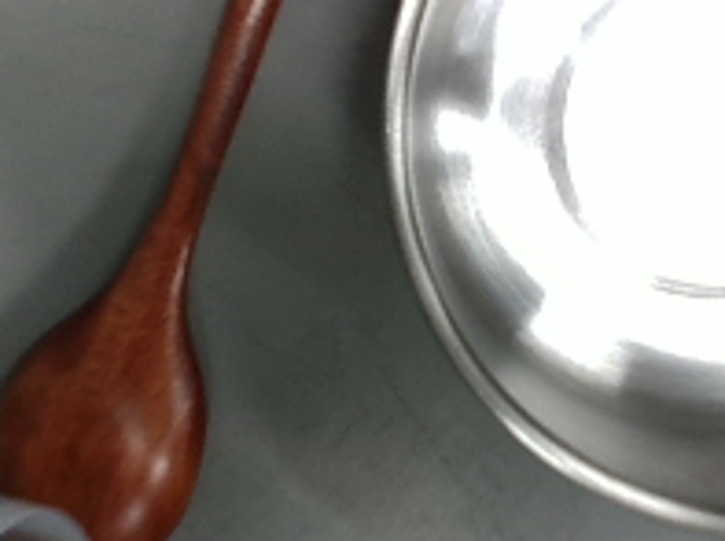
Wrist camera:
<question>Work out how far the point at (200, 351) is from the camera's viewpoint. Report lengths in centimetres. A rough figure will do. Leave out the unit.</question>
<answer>23</answer>
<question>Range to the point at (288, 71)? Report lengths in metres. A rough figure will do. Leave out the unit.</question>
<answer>0.22</answer>
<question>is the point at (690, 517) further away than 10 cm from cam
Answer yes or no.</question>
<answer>Yes</answer>
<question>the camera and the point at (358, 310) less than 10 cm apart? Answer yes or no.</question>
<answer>No</answer>
